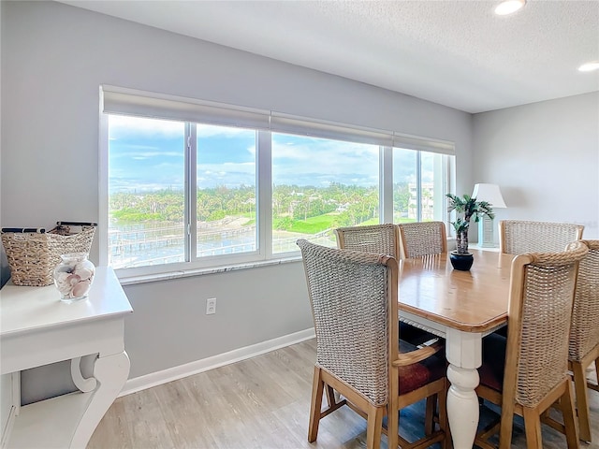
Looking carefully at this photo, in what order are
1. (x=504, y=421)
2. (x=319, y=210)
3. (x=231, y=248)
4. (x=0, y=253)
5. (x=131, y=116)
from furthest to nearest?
(x=319, y=210) → (x=231, y=248) → (x=131, y=116) → (x=0, y=253) → (x=504, y=421)

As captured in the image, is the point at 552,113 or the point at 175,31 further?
the point at 552,113

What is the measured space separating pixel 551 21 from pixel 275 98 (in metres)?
1.81

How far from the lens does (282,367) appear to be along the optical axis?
2332 millimetres

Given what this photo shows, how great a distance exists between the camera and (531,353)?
1229 mm

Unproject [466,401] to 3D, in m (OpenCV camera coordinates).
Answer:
(0.64, 0.68, 1.26)

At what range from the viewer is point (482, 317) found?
1.24 m

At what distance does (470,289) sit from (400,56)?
1.80 meters

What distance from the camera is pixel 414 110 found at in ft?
11.7

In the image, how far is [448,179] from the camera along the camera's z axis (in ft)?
13.5

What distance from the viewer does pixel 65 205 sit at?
1.83 m

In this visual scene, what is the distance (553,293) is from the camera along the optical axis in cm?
121

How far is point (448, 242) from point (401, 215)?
789 mm

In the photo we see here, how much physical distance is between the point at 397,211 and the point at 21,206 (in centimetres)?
317

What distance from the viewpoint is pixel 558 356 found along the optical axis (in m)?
1.32

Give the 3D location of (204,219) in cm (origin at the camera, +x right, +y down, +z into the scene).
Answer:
(-69, -4, 237)

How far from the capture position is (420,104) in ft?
12.0

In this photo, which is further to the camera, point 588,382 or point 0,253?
point 588,382

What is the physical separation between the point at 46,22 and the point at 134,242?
1.29m

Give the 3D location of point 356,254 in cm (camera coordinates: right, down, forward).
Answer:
(20, 11, 117)

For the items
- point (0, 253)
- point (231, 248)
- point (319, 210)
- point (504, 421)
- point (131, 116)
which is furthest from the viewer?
point (319, 210)

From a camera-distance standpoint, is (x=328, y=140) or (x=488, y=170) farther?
(x=488, y=170)

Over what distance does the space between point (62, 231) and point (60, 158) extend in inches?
16.3
